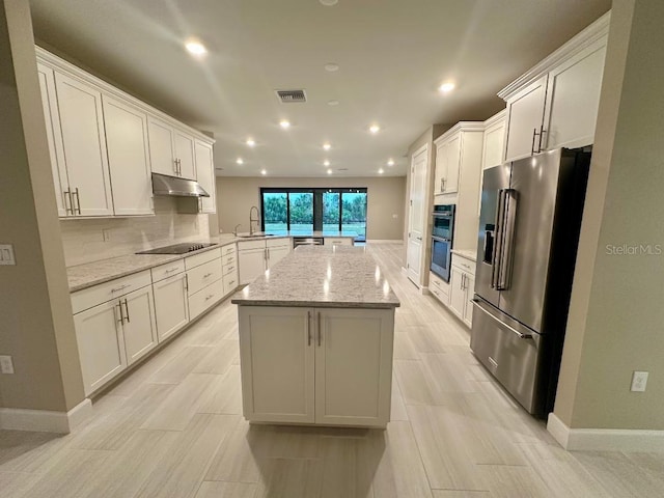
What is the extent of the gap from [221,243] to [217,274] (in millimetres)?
487

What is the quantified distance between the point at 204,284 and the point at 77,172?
1.81 m

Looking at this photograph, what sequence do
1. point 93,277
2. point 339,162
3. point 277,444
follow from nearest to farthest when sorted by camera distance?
1. point 277,444
2. point 93,277
3. point 339,162

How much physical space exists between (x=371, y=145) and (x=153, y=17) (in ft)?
14.6

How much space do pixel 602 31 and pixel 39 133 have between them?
3.41m

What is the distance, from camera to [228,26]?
2020mm

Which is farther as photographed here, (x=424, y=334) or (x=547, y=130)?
(x=424, y=334)

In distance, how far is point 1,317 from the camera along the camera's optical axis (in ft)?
5.39

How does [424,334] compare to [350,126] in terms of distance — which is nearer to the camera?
[424,334]

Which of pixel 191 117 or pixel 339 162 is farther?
pixel 339 162

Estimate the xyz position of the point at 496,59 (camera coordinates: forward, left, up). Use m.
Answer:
(2.49, -1.52, 1.75)

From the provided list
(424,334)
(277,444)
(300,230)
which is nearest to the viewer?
(277,444)

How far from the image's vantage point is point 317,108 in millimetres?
3672

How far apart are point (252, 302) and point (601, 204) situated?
1959 millimetres

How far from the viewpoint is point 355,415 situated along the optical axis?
1675 mm

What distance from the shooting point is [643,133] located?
137cm

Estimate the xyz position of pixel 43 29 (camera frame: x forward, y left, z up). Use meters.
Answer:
(2.08, 2.22, 1.69)

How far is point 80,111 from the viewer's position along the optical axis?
212 cm

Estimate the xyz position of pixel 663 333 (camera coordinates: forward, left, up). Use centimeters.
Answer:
(153, -188, -48)

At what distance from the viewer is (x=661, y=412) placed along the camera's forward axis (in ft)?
5.28

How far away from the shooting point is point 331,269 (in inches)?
89.7

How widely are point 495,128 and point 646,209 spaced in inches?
88.1

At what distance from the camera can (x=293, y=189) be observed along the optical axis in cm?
1066
